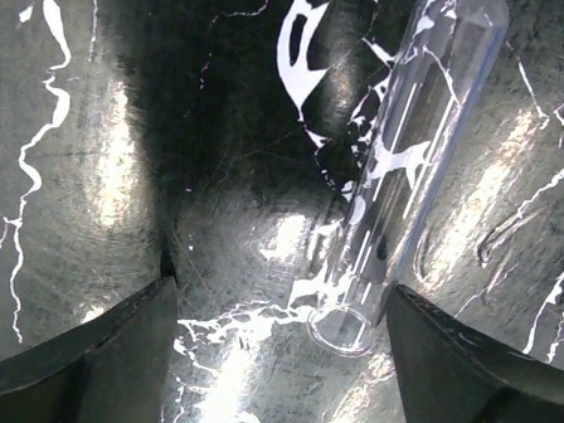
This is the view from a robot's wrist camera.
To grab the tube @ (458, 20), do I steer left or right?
Looks like right.
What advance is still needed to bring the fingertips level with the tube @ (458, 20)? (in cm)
2.5cm or so.
